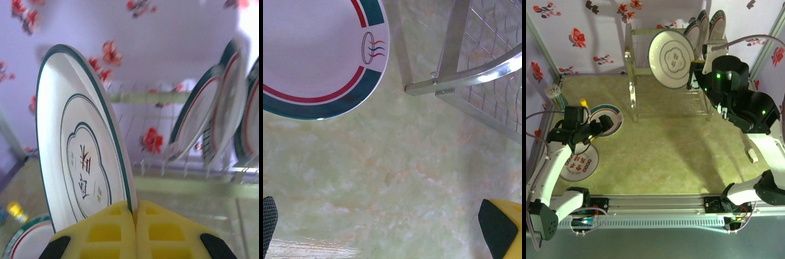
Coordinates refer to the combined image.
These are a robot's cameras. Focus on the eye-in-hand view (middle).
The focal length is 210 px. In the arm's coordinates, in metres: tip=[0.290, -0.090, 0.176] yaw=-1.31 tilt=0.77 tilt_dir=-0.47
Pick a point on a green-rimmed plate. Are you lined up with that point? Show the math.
Green-rimmed plate: pixel (295, 48)
Spot straight below the gripper: (298, 160)
Offset right in the picture ≈ -0.008 m
Offset up in the picture ≈ 0.120 m
Picture right, in the arm's axes = (cos(yaw), sin(yaw)) = (cos(-1.31), sin(-1.31)) = (0.258, -0.966)
Picture up, in the arm's axes = (-sin(yaw), cos(yaw)) = (0.966, 0.258)
Move = offset right × picture right + offset up × picture up = -0.008 × (0.258, -0.966) + 0.120 × (0.966, 0.258) = (0.114, 0.039) m
Goal = tip + move = (0.290, -0.090) + (0.114, 0.039) = (0.404, -0.051) m
Length of the move = √(0.114² + 0.039²) = 0.120 m
Lined up (within 0.02 m)? 0.120 ≥ 0.02, so no
